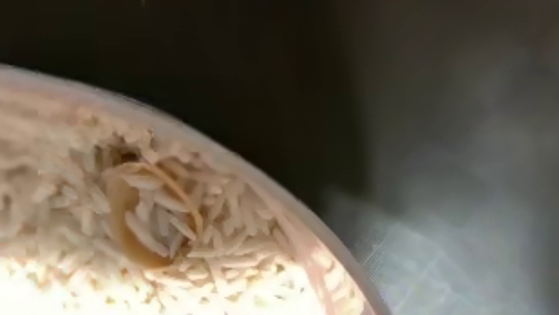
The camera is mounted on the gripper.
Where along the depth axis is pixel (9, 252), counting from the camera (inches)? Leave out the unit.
4.7
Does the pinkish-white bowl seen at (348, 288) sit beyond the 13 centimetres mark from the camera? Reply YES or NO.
NO
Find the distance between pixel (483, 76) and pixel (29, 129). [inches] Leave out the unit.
3.2
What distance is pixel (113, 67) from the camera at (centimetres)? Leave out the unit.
11.1
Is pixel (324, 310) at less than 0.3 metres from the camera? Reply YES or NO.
YES
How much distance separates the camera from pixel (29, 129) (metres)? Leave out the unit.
0.109
